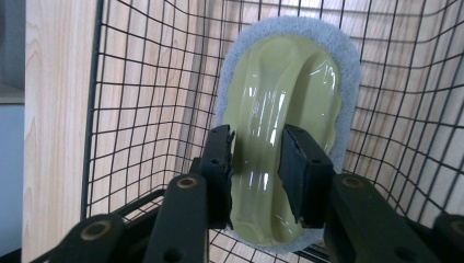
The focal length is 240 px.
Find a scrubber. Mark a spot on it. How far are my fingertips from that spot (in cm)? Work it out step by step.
Where the fingertips would meet: pixel (253, 145), depth ≈ 11.2 cm
Scrubber: pixel (290, 71), depth ≈ 8.9 cm
Forward = object depth - fingertip depth = 8.9 - 11.2 = -2.3 cm
Right of the fingertips ≈ 1.2 cm
Down from the fingertips ≈ -2.9 cm
Total distance = sqrt(forward^2 + right^2 + down^2) = sqrt((-2.3)^2 + 1.2^2 + (-2.9)^2) = 3.9 cm
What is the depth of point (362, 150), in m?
0.141
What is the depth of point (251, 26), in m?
0.117
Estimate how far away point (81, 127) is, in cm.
22.8
